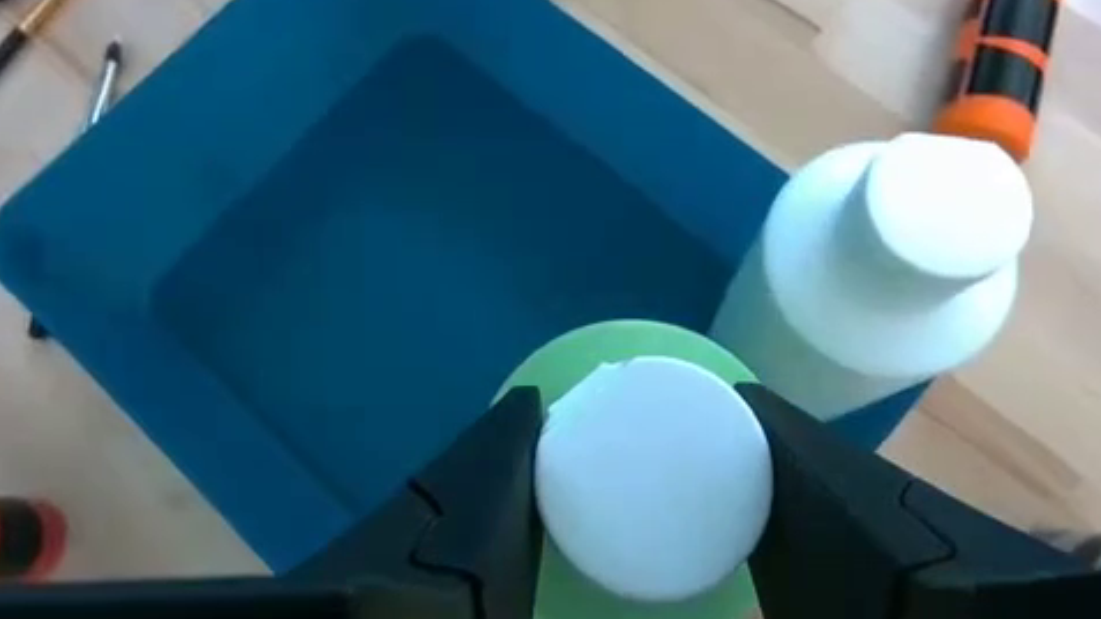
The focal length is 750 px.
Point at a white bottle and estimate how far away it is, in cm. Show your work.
Location: (871, 294)
Endpoints: (772, 210), (999, 330)
Size in the image = √((999 − 772)² + (330 − 210)²) = 257 px
Real size ≈ 4.7 cm
Distance from the camera = focal length × real size / size in the image = 750 × 4.7 / 257 = 13.7 cm
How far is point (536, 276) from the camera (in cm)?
29.2
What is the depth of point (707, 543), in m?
0.082
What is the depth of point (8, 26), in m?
0.340
